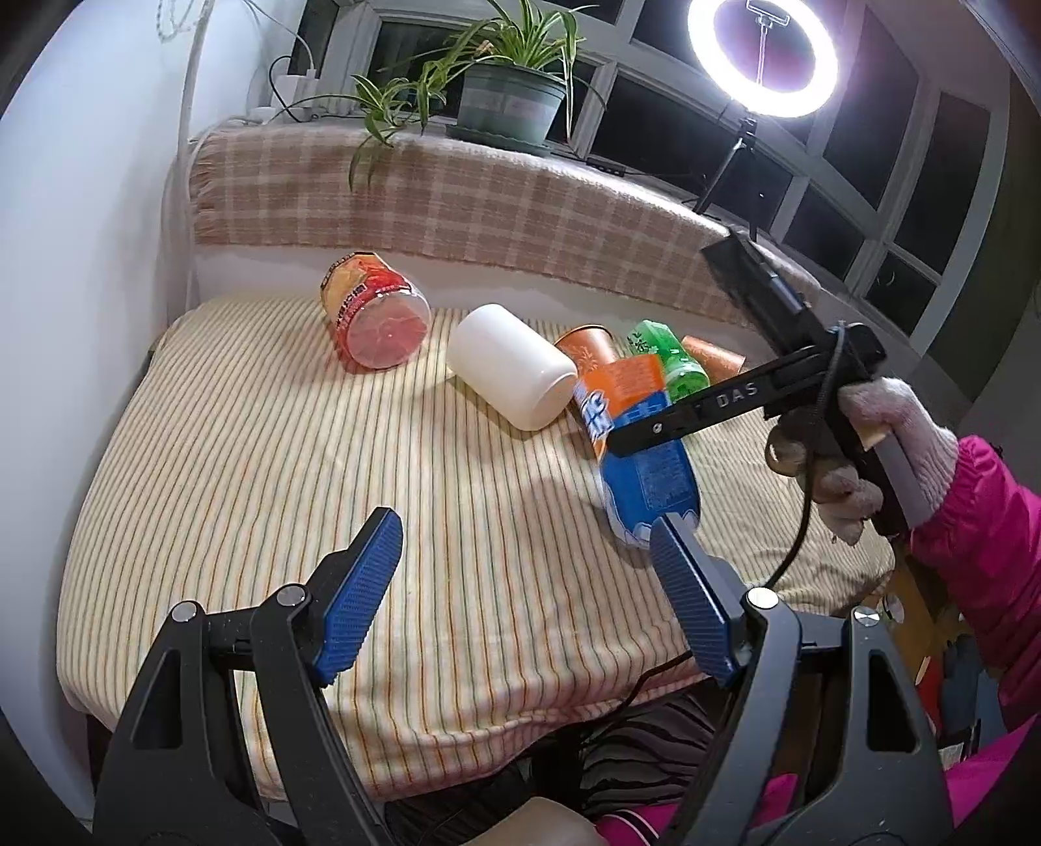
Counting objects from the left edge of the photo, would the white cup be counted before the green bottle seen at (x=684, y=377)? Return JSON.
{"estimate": "yes"}
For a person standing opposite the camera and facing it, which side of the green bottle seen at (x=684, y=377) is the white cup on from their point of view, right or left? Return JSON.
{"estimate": "right"}
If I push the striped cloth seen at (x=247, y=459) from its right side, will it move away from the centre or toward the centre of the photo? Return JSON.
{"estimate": "away from the centre"}
